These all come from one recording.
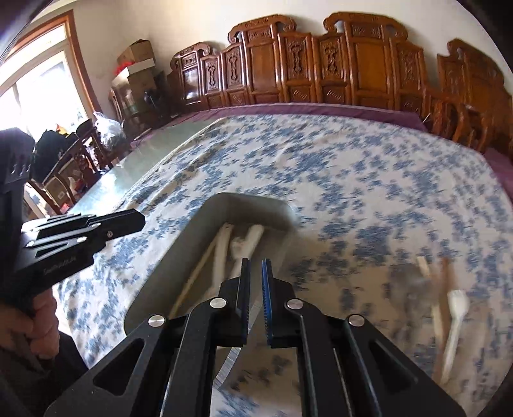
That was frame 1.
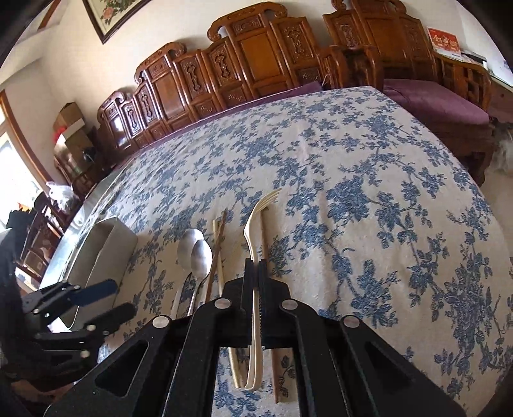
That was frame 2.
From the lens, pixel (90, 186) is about 139.5 cm away.
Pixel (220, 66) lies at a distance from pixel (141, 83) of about 70.2 cm.
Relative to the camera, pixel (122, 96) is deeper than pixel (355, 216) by 99.5 cm.
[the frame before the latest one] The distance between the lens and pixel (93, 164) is 121.2 cm.
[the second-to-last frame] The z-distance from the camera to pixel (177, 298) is 21.3 cm.
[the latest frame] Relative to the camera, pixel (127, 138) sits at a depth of 143.4 cm.
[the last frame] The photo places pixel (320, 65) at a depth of 83.2 cm.
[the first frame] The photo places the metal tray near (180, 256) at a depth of 21.8 cm.
